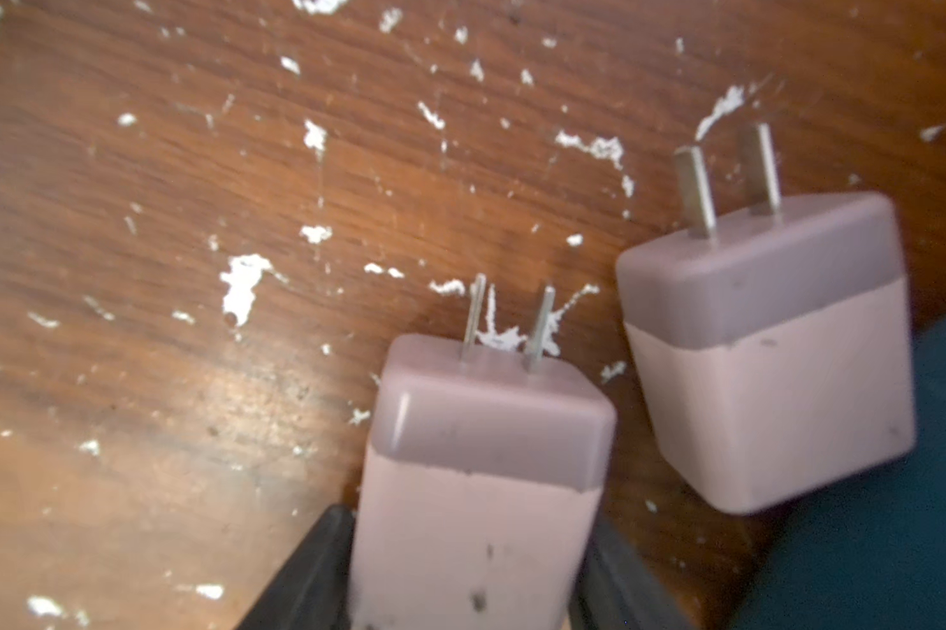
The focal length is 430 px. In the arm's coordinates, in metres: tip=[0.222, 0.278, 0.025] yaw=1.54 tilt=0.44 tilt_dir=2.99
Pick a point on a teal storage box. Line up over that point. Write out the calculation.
Teal storage box: pixel (905, 497)
Where the gripper would land: (446, 530)
Gap right in the image ~ 0.081 m
Gap up in the image ~ 0.016 m
Image right, in the arm's axes = (cos(yaw), sin(yaw)) = (cos(1.54), sin(1.54)) = (0.031, 1.000)
Image up, in the arm's axes = (-sin(yaw), cos(yaw)) = (-1.000, 0.031)
Move = gap right * image right + gap up * image up = 0.081 * (0.031, 1.000) + 0.016 * (-1.000, 0.031) = (-0.013, 0.081) m
Target = tip + move = (0.222, 0.278) + (-0.013, 0.081) = (0.209, 0.359) m
Length of the move = sqrt((-0.013)**2 + 0.081**2) = 0.082 m
Lined up before the move (within 0.02 m)? 0.082 >= 0.02, so no
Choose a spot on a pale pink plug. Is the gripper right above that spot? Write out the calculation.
Pale pink plug: pixel (481, 497)
Where the gripper would land: (446, 530)
Gap right in the image ~ 0.005 m
Gap up in the image ~ 0.016 m
Image right, in the arm's axes = (cos(yaw), sin(yaw)) = (cos(1.54), sin(1.54)) = (0.031, 1.000)
Image up, in the arm's axes = (-sin(yaw), cos(yaw)) = (-1.000, 0.031)
Move = gap right * image right + gap up * image up = 0.005 * (0.031, 1.000) + 0.016 * (-1.000, 0.031) = (-0.016, 0.005) m
Target = tip + move = (0.222, 0.278) + (-0.016, 0.005) = (0.206, 0.283) m
Length of the move = sqrt((-0.016)**2 + 0.005**2) = 0.017 m
Lined up (within 0.02 m)? 0.017 < 0.02, so yes
